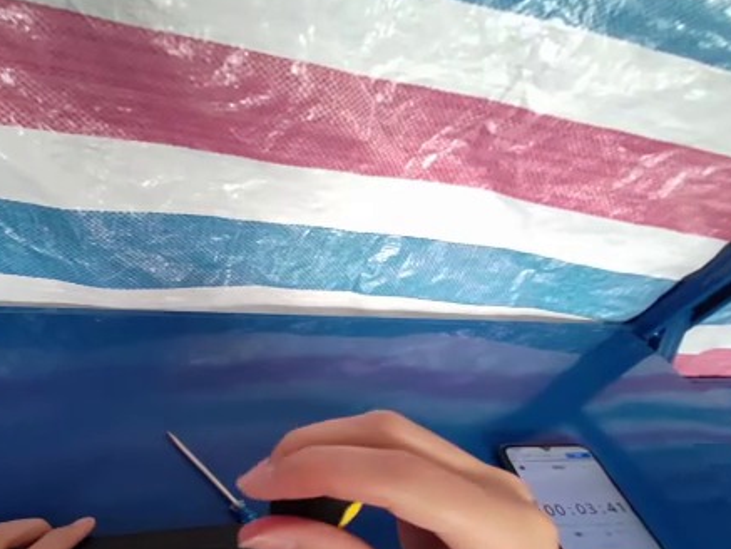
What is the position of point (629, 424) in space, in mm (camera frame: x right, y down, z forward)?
(312, 237, 653)

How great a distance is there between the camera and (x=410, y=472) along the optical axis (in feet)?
0.374

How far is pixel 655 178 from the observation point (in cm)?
50.4

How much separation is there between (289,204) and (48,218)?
0.173 meters

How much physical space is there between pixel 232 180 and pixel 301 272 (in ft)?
0.383

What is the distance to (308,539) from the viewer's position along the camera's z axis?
0.118m

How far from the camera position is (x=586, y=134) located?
1.526 feet

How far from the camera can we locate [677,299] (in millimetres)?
590

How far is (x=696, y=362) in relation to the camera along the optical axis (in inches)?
30.22

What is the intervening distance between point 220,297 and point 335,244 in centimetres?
11.2

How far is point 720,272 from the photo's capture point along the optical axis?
22.20 inches

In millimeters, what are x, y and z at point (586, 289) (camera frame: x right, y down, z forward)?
(210, 26, 580)

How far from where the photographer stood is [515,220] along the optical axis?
51.1cm

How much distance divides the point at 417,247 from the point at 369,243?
4.6 centimetres

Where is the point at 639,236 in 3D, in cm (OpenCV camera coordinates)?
(22.9, -3.4, 53.7)

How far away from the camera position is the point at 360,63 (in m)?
0.393

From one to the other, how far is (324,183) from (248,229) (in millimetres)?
71
